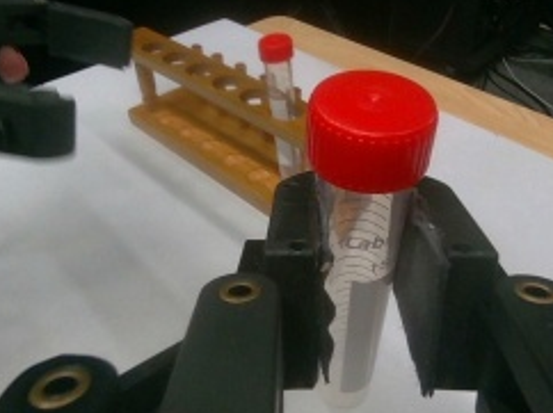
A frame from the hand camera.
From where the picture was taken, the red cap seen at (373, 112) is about 6 centimetres away.
